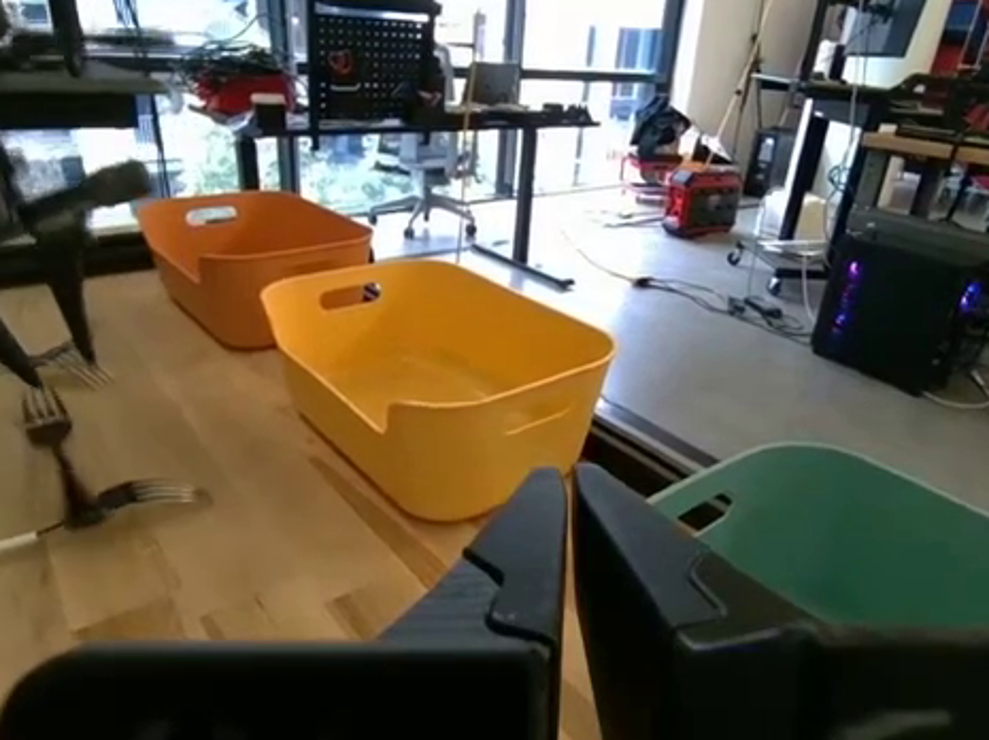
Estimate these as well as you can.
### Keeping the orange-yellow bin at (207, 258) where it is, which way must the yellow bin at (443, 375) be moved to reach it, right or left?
left

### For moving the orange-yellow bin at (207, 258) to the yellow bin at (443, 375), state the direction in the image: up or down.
down

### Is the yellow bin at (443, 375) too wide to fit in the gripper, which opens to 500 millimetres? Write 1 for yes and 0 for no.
0

